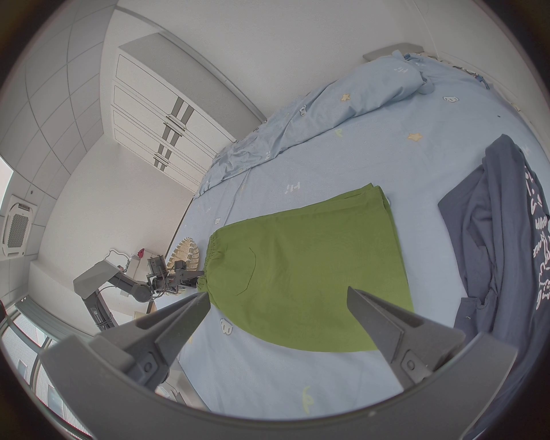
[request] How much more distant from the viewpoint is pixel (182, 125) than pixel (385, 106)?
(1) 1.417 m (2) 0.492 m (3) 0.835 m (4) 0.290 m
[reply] 3
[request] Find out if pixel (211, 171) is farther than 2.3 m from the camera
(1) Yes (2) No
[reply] 2
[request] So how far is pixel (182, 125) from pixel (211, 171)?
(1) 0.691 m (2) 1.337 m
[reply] 1
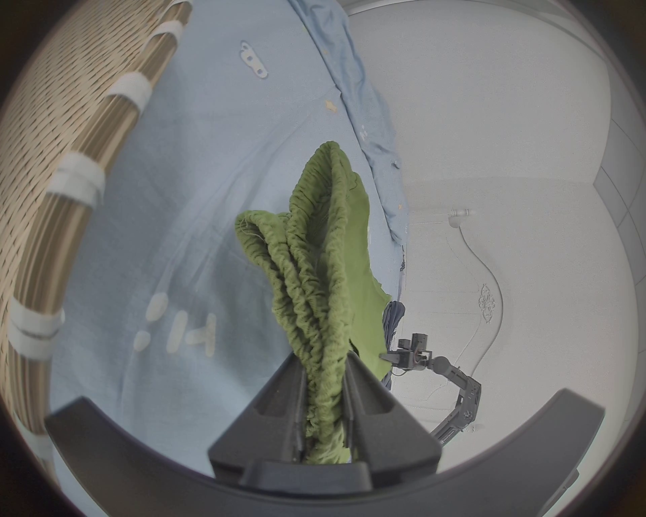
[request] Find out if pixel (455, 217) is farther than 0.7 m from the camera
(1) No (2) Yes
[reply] 2
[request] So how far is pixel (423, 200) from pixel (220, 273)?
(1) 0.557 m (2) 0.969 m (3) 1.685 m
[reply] 3
